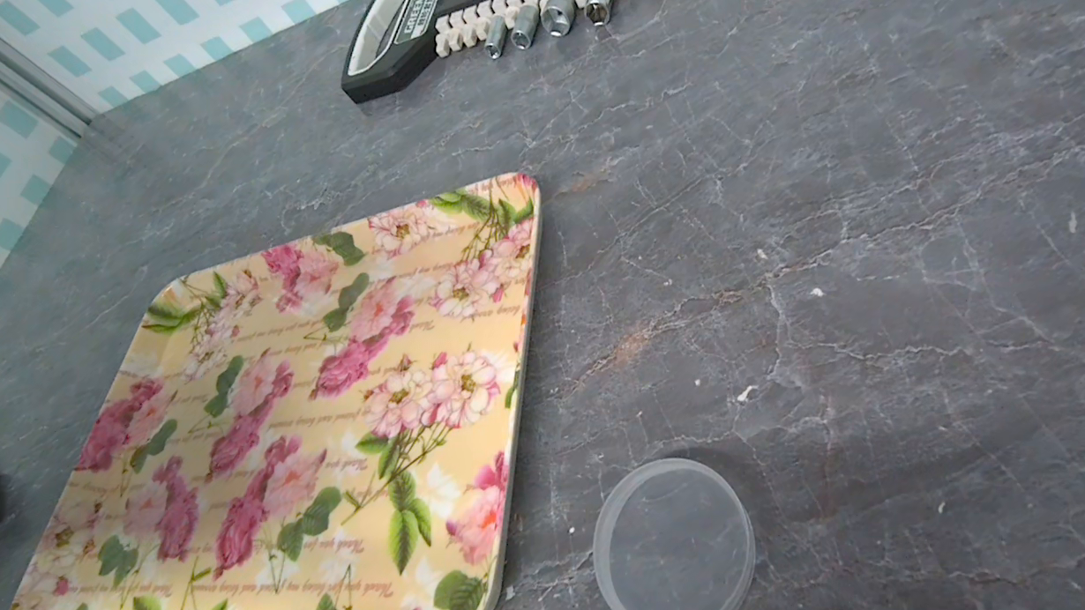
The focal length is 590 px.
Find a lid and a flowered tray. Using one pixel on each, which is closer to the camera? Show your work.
Lid: at (674, 532), depth ≈ 20.6 cm
Flowered tray: at (280, 514), depth ≈ 28.0 cm
Compare the depths: 20.6 < 28.0
Closer: lid
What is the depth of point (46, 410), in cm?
42.3
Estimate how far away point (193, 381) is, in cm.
35.7
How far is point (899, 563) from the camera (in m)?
0.180
